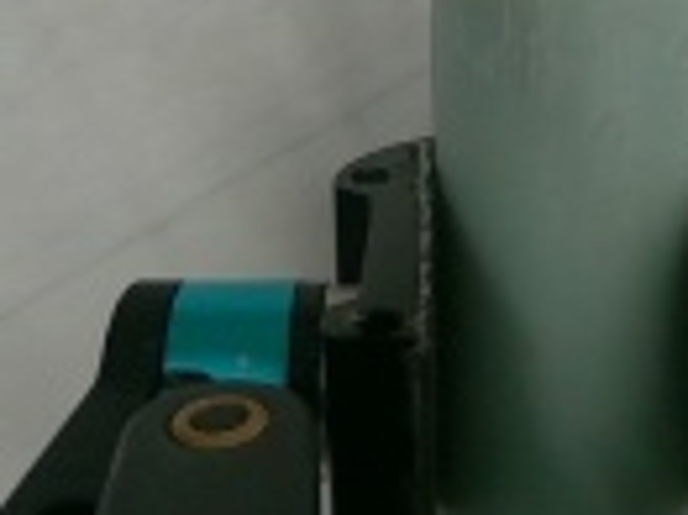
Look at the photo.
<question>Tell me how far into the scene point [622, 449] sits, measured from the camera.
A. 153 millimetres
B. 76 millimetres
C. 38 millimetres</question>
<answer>B. 76 millimetres</answer>
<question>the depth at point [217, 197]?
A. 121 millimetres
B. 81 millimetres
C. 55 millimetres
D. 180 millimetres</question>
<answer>A. 121 millimetres</answer>
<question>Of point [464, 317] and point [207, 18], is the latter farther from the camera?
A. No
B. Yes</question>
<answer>B. Yes</answer>
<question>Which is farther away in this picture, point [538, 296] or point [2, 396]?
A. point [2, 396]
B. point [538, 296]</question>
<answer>A. point [2, 396]</answer>
